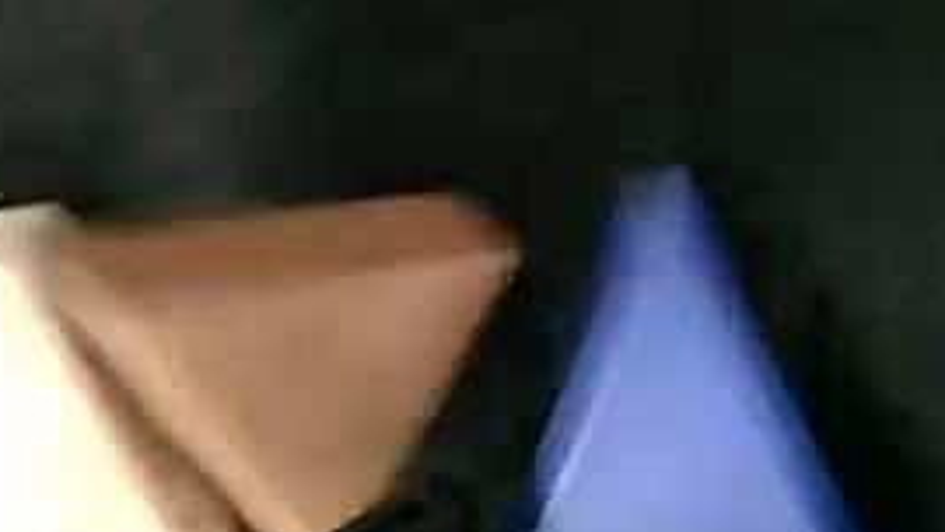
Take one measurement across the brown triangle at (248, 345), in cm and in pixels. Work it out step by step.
Real span ≈ 2.6 cm
Opposite edges: (155, 430), (412, 197)
Apparent span = sqrt((412 - 155)^2 + (430 - 197)^2) = 347 px
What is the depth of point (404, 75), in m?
0.108
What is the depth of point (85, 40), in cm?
10.7
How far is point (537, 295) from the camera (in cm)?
11.7
